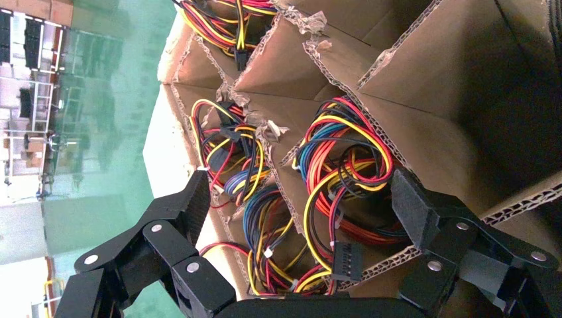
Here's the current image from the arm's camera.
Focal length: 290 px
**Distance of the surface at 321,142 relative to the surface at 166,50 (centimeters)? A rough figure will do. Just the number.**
23

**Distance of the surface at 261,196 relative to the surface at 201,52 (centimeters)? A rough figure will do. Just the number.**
18

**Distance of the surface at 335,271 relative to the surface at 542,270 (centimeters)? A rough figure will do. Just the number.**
10

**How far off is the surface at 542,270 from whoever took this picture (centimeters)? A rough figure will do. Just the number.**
9

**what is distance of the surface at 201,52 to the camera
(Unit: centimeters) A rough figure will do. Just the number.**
31

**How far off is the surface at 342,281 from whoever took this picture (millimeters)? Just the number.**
174

